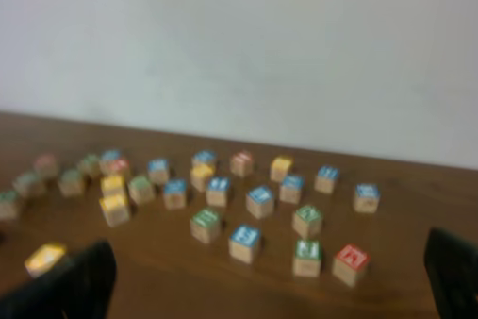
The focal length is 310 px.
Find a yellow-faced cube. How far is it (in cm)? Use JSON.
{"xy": [282, 162], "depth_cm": 55.1}
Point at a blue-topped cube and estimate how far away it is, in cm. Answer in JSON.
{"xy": [247, 234], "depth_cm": 40.0}
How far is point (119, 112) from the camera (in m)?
0.737
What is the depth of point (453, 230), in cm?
44.3
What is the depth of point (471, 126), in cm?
54.8
